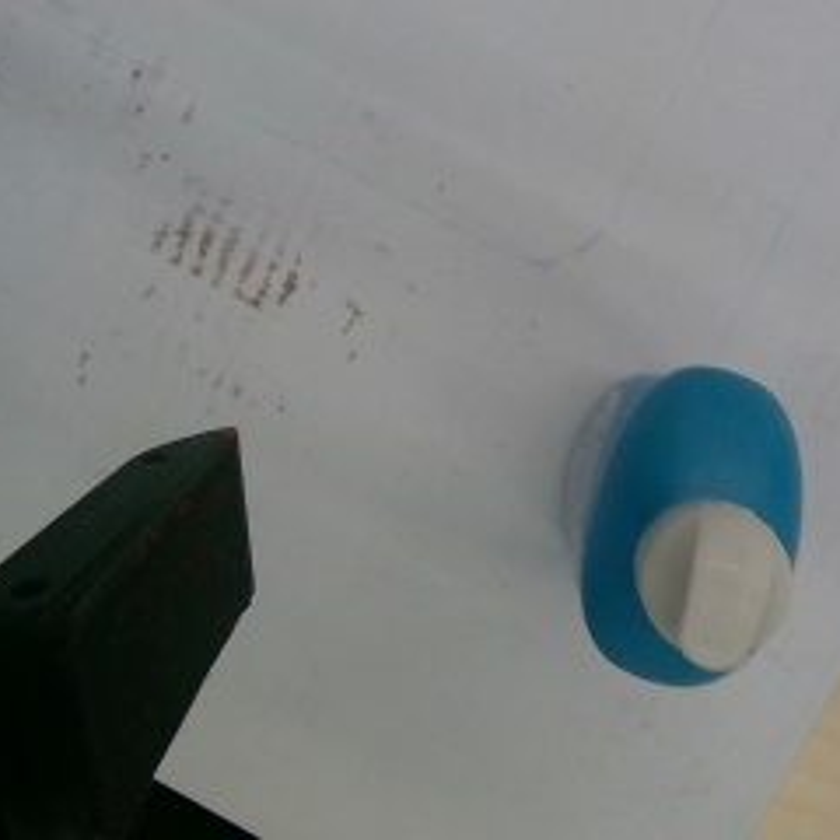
Query: gripper aperture needed for the white cap?
A. 3.3cm
B. 6.3cm
C. 1.8cm
Result: A. 3.3cm
Query: Which is closer to the camera if you compare the white cap and the blue bottle?
A. the white cap
B. the blue bottle
Result: A. the white cap
Query: how far the blue bottle at (684, 463) from the white cap at (715, 575)
A. 3.5cm
B. 17.5cm
C. 10.3cm
D. 6.0cm
Result: A. 3.5cm
